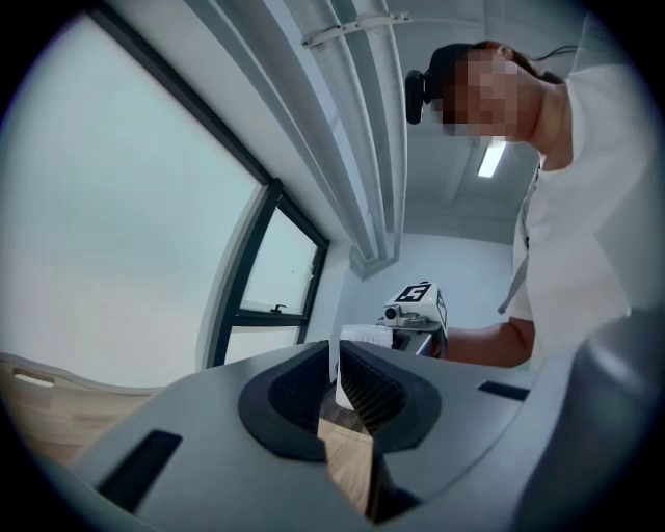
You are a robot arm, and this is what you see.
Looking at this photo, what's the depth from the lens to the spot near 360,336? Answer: ~0.144m
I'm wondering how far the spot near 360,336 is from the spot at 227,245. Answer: ~0.914m
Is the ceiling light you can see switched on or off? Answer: Switched on
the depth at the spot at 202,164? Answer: ~0.561m
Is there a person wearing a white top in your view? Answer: Yes, a person in a white top is on the right.
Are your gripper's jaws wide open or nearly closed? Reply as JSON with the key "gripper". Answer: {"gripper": "nearly closed"}
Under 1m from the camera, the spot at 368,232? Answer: No
